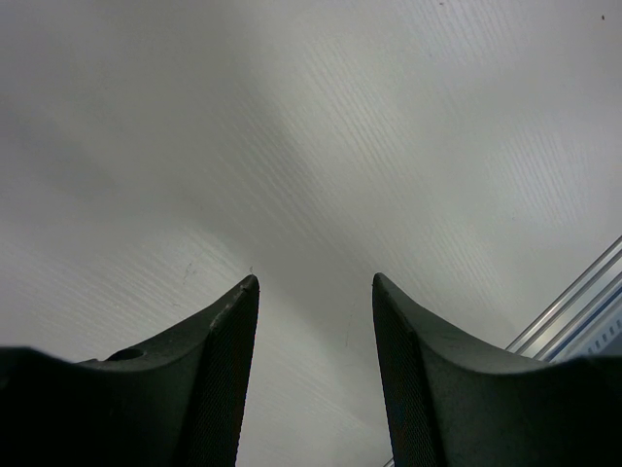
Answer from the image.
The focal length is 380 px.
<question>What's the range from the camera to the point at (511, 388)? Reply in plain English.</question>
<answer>As far as I can tell, the point at (511, 388) is 4.4 cm from the camera.</answer>
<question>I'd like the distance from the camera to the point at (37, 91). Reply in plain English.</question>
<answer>From where the picture was taken, the point at (37, 91) is about 16.1 cm away.</answer>
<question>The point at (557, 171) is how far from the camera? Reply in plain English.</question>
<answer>The point at (557, 171) appears at a camera distance of 29.9 cm.</answer>
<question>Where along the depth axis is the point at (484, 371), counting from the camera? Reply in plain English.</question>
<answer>From the lens, the point at (484, 371) is about 6.0 cm away.</answer>
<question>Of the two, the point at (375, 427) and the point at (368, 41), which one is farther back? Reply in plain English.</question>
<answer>Checking the point at (375, 427) against the point at (368, 41), the farther from the camera turns out to be the point at (375, 427).</answer>
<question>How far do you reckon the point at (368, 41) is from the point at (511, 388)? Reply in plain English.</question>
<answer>The segment joining the point at (368, 41) and the point at (511, 388) has a length of 20.3 cm.</answer>
